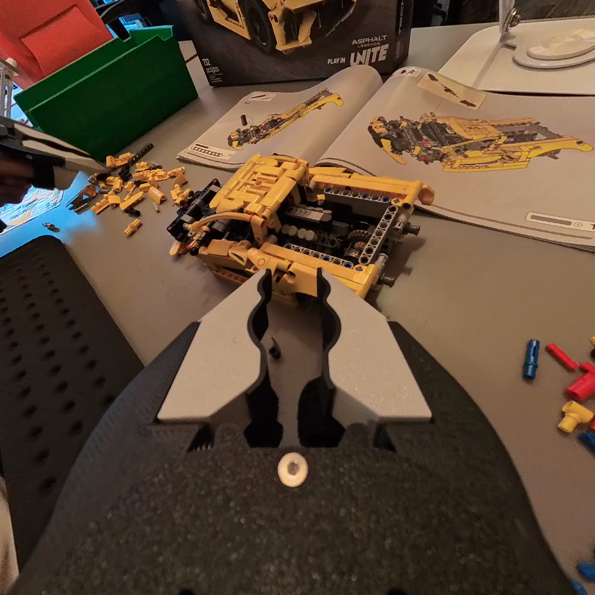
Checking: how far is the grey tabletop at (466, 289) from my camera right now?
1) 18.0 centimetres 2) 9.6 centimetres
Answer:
1)
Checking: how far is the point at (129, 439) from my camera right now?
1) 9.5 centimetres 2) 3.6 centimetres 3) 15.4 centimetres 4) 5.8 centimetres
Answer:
4)
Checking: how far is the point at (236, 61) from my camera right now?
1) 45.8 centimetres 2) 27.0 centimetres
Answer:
1)
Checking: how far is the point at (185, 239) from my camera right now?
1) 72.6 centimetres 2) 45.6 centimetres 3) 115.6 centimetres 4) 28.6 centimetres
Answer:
4)
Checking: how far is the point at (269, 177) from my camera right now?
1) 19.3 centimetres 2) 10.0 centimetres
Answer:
1)
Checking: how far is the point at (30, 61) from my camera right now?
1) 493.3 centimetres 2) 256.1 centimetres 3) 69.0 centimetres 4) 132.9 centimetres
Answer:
3)
